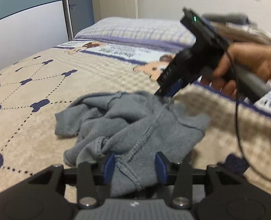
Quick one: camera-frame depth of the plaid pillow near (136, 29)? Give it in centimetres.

82.4

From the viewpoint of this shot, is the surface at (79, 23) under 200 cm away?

No

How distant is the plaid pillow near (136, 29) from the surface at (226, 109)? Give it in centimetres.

71.8

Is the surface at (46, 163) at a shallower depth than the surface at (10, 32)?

Yes

